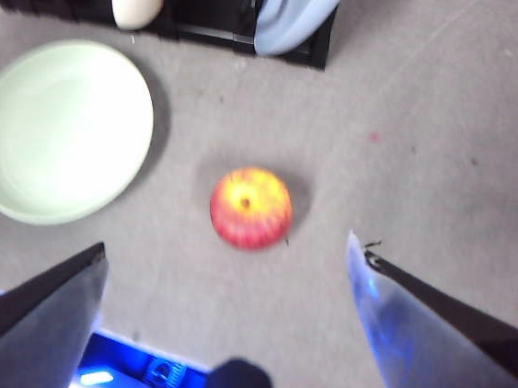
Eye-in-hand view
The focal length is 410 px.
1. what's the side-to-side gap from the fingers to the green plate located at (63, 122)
181 millimeters left
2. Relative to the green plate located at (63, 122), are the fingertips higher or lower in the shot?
lower
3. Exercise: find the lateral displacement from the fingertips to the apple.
18 millimeters right
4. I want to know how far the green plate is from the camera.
451 millimeters
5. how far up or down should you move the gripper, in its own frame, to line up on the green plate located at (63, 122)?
39 millimeters down
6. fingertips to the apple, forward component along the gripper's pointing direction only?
190 millimeters
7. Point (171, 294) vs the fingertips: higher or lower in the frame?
lower
